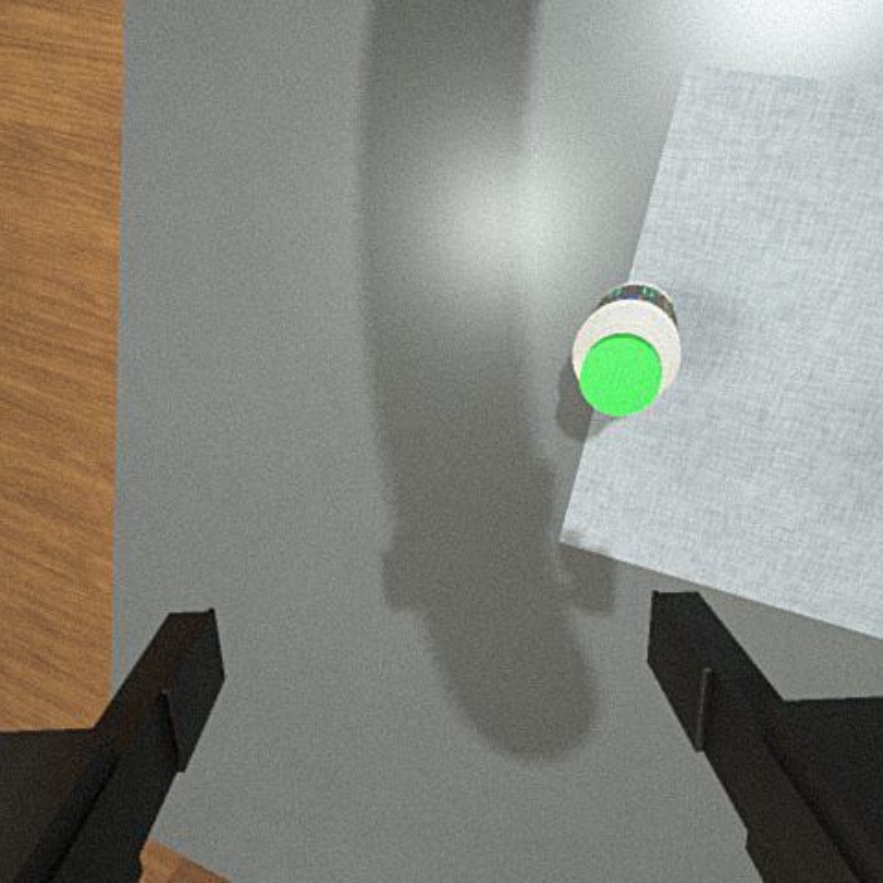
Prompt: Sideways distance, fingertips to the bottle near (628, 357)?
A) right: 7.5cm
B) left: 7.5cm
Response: A

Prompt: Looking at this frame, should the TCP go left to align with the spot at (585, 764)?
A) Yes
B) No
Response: B

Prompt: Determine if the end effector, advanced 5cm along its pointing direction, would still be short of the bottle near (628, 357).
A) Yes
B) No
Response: A

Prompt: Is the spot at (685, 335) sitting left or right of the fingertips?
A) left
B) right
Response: B

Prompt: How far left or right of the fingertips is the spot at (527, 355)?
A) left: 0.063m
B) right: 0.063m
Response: B

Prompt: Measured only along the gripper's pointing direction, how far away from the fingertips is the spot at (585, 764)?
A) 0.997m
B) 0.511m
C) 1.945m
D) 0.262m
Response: D

